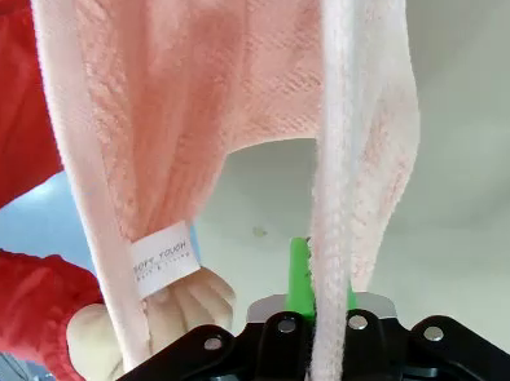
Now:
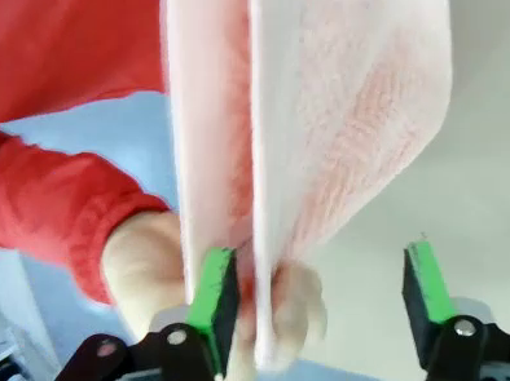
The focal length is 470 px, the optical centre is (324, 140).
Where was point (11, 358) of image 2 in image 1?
out of view
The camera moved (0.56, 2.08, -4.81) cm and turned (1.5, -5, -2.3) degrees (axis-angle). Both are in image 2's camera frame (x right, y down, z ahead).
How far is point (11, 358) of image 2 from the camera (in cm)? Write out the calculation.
Match in image 1: out of view, so can't triangulate
Estimated depth ≈ 358.7 cm
